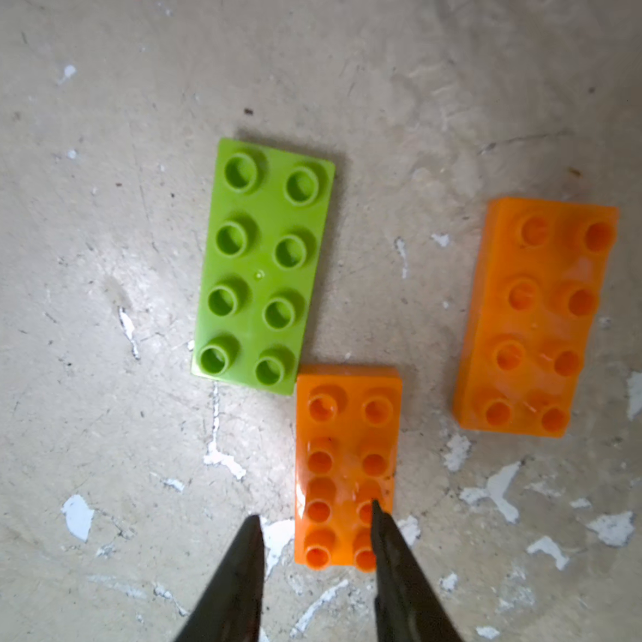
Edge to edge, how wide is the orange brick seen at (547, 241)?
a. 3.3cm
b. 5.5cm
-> a
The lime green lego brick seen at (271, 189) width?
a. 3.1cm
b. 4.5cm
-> a
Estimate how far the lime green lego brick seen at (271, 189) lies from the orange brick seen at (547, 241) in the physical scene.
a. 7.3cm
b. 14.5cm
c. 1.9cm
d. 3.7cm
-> a
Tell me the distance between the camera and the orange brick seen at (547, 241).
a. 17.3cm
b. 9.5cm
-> b
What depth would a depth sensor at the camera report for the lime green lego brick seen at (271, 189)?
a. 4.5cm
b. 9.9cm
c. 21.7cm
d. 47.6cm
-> b
